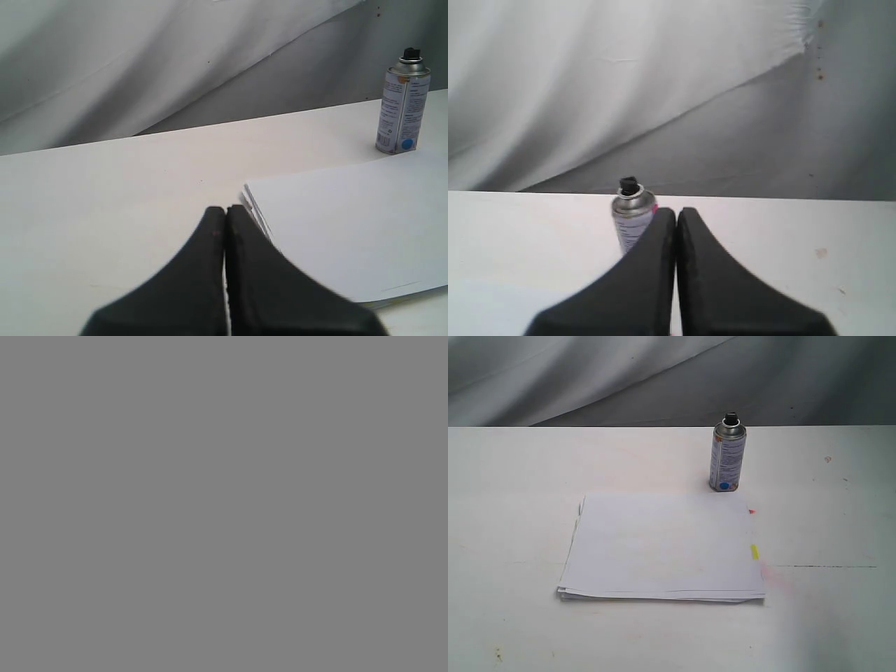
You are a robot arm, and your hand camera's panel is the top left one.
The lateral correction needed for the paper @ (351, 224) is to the right.
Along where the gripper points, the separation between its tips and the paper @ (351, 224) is 0.257 meters.
